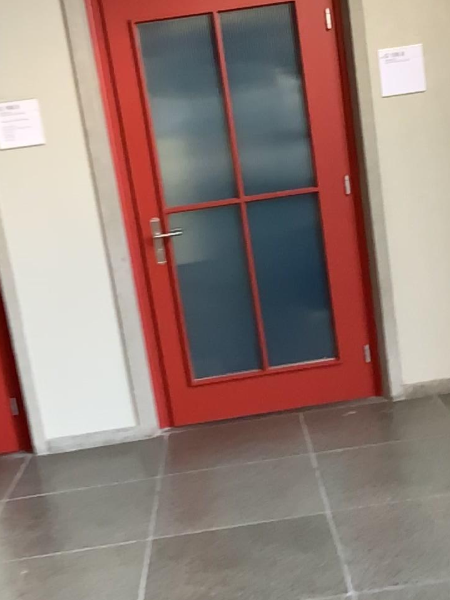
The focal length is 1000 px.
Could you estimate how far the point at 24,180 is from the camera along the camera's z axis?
4844 millimetres

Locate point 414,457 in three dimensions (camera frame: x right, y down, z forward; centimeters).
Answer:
(81, 68, 424)

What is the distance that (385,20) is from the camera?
4736 millimetres

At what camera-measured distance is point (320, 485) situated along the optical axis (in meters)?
4.06

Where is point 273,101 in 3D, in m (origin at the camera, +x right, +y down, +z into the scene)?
(0.24, -0.96, 4.89)

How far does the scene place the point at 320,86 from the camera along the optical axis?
191 inches

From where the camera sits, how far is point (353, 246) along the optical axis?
4.89m

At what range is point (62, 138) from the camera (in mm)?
4817

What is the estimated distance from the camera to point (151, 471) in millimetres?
4512

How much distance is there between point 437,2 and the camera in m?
4.74

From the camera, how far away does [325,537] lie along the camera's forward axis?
11.7 ft
